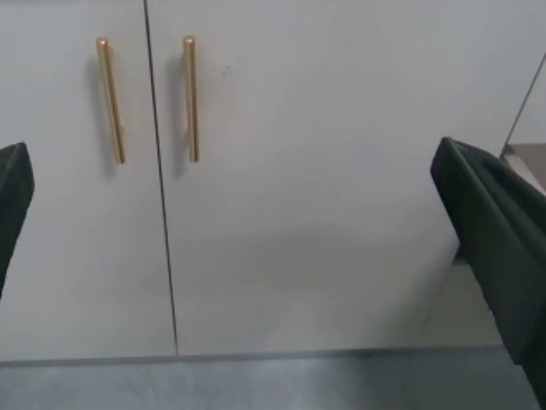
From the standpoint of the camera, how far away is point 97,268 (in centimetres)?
73.9

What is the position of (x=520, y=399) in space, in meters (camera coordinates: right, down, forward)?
(0.441, 0.351, 1.069)

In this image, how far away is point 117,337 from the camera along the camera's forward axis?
87.0 cm

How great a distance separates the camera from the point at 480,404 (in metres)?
1.060

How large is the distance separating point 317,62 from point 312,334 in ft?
1.713

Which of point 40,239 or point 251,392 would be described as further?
point 251,392

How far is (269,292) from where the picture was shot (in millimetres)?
835

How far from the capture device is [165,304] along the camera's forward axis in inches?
32.35

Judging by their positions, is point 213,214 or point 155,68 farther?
point 213,214

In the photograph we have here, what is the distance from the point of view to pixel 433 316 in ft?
3.051

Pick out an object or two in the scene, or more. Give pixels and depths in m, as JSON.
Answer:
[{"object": "cabinet doors", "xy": [163, 128], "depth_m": 0.587}]

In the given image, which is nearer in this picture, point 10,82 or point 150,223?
point 10,82

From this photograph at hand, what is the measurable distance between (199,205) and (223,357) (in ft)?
1.598

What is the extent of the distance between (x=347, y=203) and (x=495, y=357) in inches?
23.38

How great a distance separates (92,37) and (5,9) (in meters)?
0.080

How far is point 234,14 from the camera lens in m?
0.505

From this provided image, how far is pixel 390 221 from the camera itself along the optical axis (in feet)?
2.477

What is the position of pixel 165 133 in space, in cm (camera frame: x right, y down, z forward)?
(-12.1, -7.9, 59.3)
